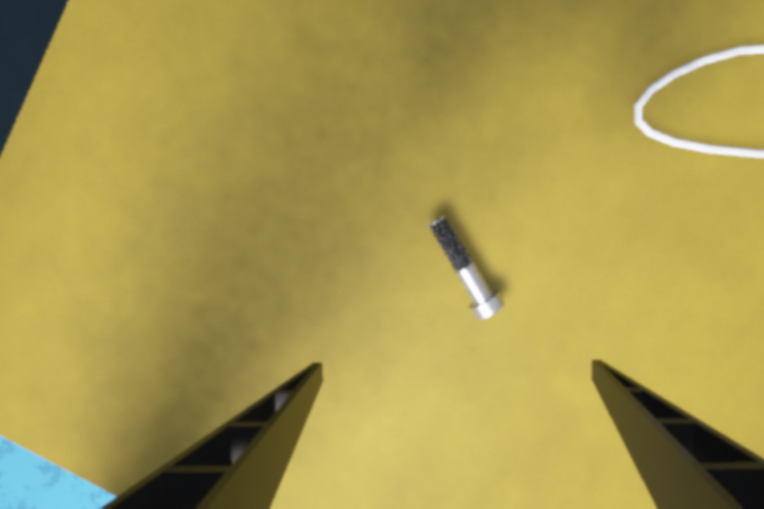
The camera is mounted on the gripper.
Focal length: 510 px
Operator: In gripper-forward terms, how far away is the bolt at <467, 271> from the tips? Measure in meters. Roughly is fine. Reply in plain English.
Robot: Counting only the direction the gripper points, the bolt at <467, 271> is ahead of the jaw tips by 0.13 m.
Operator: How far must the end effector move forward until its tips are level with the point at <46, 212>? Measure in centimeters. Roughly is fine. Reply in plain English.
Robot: Projected onto the approach axis, the distance from the fingertips to the point at <46, 212> comes to 15 cm.
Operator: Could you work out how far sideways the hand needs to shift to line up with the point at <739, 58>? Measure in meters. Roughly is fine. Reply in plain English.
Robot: The side offset from the fingertips to the point at <739, 58> works out to 0.15 m to the right.
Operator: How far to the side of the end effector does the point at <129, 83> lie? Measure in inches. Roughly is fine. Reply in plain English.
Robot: The lateral shift required before the jaws line up with the point at <129, 83> is 7 in to the left.
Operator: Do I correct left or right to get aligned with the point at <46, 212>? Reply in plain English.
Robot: Horizontally, the point at <46, 212> is offset from the gripper to the left.
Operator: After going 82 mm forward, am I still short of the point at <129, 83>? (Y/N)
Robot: Y
